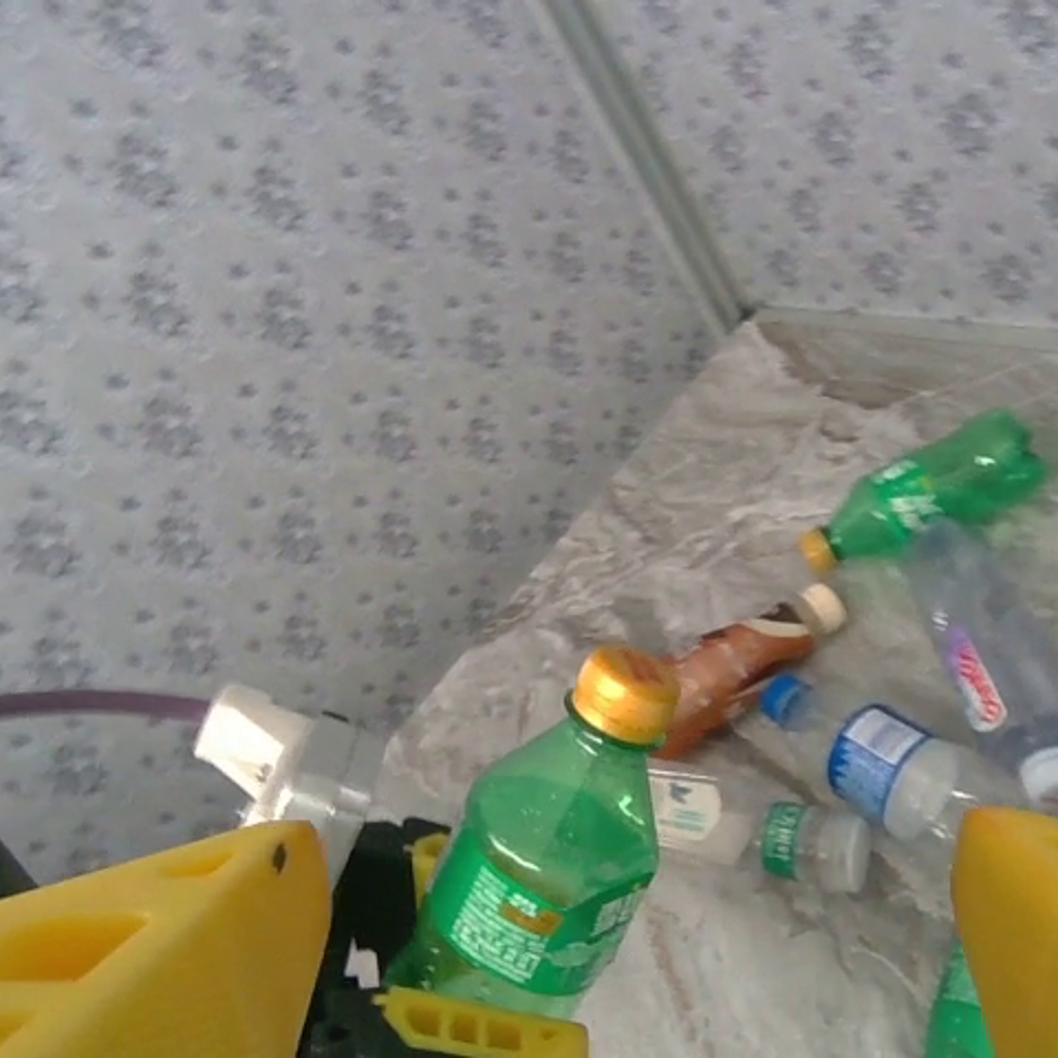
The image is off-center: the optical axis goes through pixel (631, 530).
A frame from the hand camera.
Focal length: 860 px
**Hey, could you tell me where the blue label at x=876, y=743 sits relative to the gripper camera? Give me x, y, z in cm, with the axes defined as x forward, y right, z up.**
(44.5, 12.7, -11.1)

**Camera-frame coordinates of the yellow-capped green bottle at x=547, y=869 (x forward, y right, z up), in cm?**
(23.9, -2.3, -9.5)

